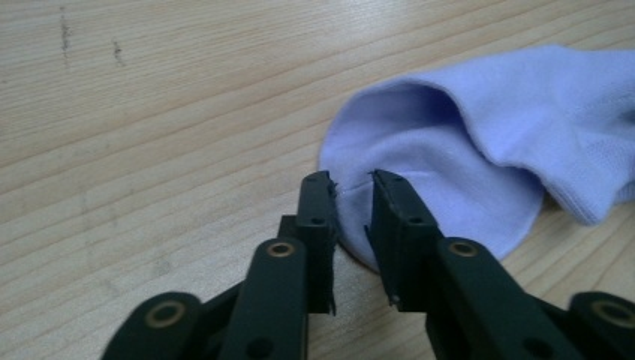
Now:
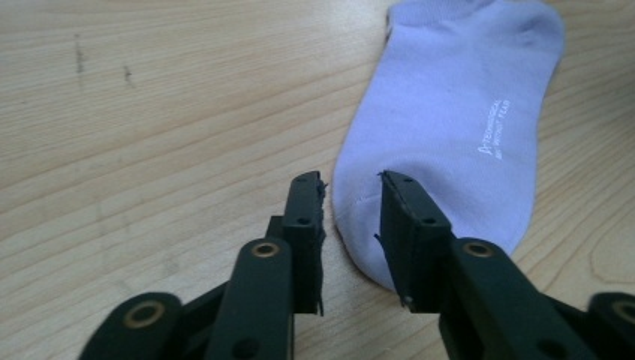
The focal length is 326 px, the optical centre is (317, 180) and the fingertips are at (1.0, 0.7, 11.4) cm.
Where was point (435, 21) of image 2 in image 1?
out of view
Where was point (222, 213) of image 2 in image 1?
[219, 206]
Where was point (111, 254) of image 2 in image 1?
[97, 250]
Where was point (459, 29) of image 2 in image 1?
out of view
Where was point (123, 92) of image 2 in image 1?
[112, 70]
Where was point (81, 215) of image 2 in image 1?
[64, 206]
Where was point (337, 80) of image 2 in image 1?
[349, 57]
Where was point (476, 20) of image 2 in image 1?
out of view
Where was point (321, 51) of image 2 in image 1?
[331, 25]
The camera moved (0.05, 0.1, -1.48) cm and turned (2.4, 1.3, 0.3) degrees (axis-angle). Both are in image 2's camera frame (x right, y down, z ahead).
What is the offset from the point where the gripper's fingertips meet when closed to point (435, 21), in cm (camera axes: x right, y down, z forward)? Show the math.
Same point in image 1: out of view, so can't triangulate
Depth by eye ≈ 18.1 cm
Right of the camera = (x - centre x) · depth / focal length = (435 - 317) · 18.1 / 326 = 6.6 cm
Down from the camera = (y - centre y) · depth / focal length = (21 - 180) · 18.1 / 326 = -8.8 cm
From the fingertips = (right, down, depth) - fingertips = (6.6, -8.8, 18.1) - (1.0, 0.7, 11.4) = (5.6, -9.5, 6.7) cm
Between the fingers? no
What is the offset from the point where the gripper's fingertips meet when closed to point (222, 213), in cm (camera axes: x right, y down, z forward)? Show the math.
Same point in image 1: (219, 206)
Lens distortion: small, but the point shifts too little to triangulate reliably
Depth by eye ≈ 12.9 cm
Right of the camera = (x - centre x) · depth / focal length = (222 - 317) · 12.9 / 326 = -3.8 cm
Down from the camera = (y - centre y) · depth / focal length = (213 - 180) · 12.9 / 326 = 1.3 cm
From the fingertips = (right, down, depth) - fingertips = (-3.8, 1.3, 12.9) - (1.0, 0.7, 11.4) = (-4.8, 0.6, 1.5) cm
Between the fingers? maybe
